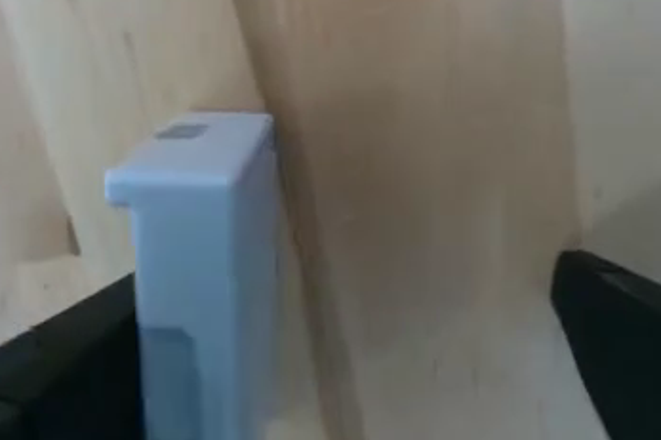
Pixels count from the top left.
Q1. Please report the distance between the fingertips and the pale blue-white block located at (x=193, y=303). Report lengths in cm. Roughly is fine. Just the number.
A1. 5

